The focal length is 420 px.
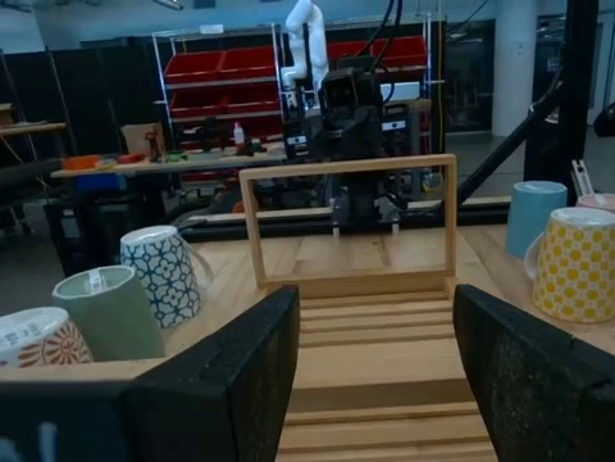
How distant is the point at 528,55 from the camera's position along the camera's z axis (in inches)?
174.50

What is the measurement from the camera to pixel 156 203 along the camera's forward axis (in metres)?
3.334

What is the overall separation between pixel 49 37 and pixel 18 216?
1.956 m

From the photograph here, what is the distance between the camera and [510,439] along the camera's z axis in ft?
0.248

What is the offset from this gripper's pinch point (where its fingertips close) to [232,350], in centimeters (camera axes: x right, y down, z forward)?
(-3.3, 0.0, -3.8)

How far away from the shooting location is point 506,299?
1.573ft

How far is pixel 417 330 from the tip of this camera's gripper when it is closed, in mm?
346

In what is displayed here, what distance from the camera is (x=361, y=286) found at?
0.534 m

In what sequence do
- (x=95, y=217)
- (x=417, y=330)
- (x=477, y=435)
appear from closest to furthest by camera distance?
(x=477, y=435), (x=417, y=330), (x=95, y=217)

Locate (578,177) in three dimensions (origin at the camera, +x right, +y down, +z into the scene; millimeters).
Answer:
(431, -85, 619)

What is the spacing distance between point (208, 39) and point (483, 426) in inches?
185.73

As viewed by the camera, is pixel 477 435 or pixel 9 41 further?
pixel 9 41

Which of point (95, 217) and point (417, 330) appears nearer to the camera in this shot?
point (417, 330)

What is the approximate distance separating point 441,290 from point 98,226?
3.022m

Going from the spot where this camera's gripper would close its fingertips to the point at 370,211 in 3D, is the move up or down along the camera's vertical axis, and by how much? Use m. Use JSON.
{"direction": "up", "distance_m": 0.057}

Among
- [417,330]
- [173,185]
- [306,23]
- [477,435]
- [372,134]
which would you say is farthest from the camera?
[173,185]

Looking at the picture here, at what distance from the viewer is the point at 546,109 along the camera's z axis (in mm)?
674

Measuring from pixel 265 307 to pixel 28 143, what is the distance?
4.858 metres

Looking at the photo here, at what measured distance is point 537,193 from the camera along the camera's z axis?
564 mm

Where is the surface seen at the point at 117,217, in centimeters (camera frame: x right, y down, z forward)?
(-131.4, -9.2, 301.5)

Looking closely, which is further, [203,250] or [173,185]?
[173,185]

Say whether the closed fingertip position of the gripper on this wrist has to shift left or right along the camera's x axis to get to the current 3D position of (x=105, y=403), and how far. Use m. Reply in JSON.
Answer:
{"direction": "left", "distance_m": 0.037}

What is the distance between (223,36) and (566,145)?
14.222 ft

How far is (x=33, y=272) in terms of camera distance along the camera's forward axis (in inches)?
138.54

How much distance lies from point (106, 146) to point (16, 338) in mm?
4525

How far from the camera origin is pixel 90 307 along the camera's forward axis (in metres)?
0.390

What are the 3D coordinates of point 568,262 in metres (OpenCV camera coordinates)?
(0.276, 0.033, 0.412)
